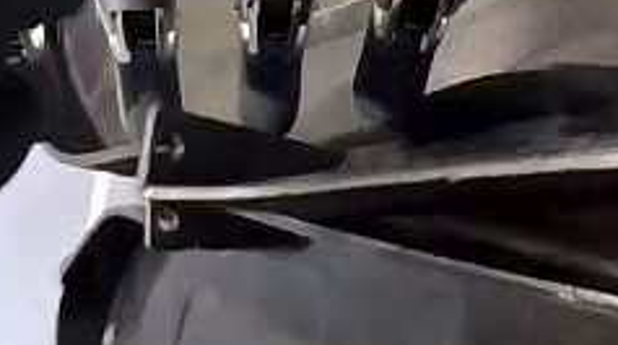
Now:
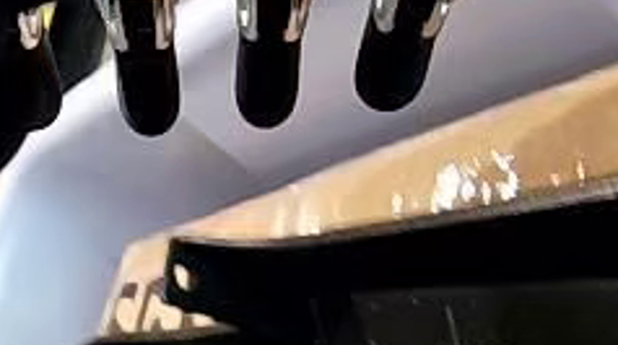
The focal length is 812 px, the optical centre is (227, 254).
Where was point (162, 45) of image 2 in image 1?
on the gripper
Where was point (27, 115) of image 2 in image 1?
on the gripper
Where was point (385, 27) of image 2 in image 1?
on the gripper
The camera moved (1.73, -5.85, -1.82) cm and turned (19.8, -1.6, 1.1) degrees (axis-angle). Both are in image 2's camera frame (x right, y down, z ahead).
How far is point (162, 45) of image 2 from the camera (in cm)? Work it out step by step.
Same point in image 1: it moves with the camera, so can't triangulate
Depth ~ 16.2 cm
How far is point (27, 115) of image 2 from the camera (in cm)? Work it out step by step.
Same point in image 1: it moves with the camera, so can't triangulate
Depth ~ 6.7 cm
